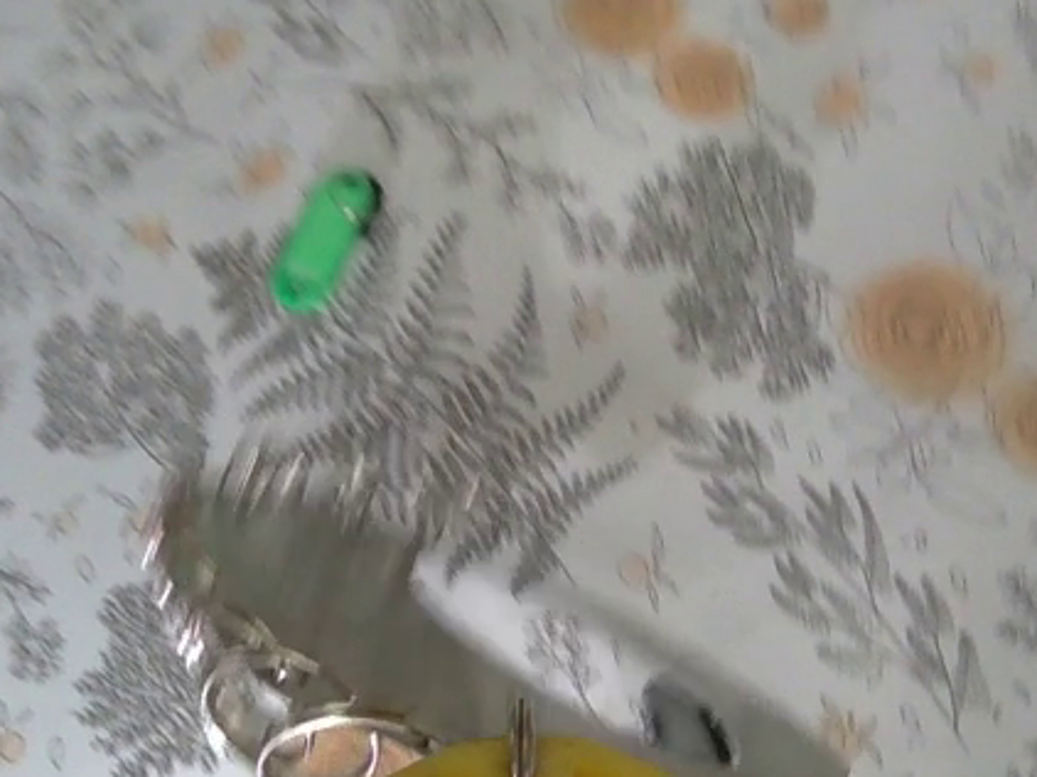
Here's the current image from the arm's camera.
Operator: How long does the green-headed key at 323,239 measure from end to end?
A: 2.8 in
B: 1.4 in
C: 2.0 in
Robot: C
Operator: distance camera the green-headed key at 323,239
A: 22.2 in
B: 11.7 in
Robot: B
